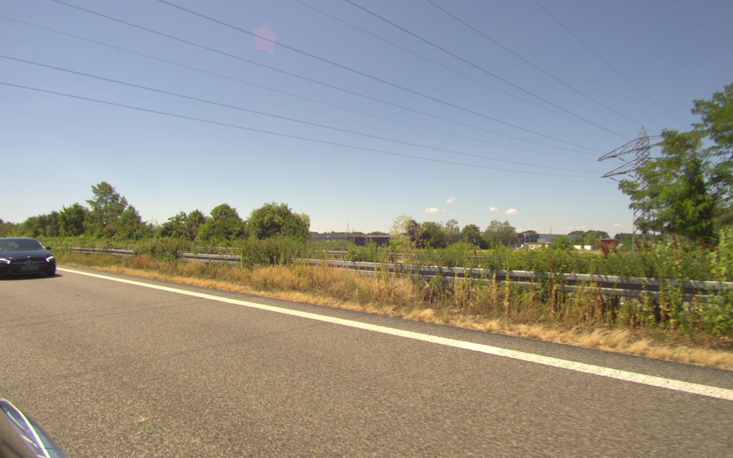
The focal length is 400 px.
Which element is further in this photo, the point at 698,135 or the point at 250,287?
the point at 698,135

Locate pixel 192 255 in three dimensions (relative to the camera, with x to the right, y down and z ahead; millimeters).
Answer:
(-6585, 970, 15038)

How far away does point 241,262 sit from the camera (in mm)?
13128

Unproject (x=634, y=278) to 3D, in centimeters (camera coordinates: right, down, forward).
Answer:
(411, 74, 635)

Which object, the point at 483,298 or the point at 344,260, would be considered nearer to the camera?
the point at 483,298

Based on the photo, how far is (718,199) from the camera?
75.9 ft

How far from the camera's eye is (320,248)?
10.0 metres

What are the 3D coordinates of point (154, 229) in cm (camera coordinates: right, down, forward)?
(-3515, 9, 6566)

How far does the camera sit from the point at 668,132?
76.1 ft

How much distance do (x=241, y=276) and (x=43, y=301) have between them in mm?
4722

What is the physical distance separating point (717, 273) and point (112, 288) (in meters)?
13.6

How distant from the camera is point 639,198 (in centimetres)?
2467

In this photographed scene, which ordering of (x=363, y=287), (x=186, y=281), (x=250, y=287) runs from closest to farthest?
(x=363, y=287), (x=250, y=287), (x=186, y=281)

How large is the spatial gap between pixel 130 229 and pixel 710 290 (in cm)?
8601

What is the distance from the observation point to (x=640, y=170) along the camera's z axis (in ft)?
81.8

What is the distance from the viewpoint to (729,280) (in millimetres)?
5983

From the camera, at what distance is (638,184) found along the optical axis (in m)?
25.5

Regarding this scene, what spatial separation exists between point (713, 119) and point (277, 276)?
26.5 m

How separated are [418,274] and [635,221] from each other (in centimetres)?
2314

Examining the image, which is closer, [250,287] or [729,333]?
[729,333]

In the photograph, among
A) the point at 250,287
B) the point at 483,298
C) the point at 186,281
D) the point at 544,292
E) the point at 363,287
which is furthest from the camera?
the point at 186,281

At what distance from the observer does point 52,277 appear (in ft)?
48.2

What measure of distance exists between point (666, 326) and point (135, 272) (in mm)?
16208
